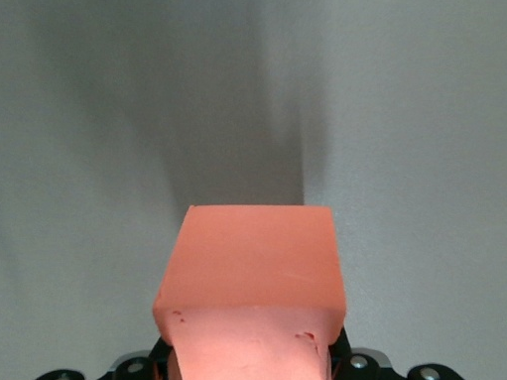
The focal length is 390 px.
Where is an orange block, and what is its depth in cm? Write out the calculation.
Position in the image: (250, 305)
Endpoints: (154, 313), (344, 313)
Size in pixels = 344 − 154 = 190 px
Actual size ≈ 6.2 cm
Depth = focal length × actual size / size in pixels = 390 × 6.2 / 190 = 12.7 cm
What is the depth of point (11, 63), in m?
0.20
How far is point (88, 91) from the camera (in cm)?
20.4
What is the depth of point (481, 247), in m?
0.24
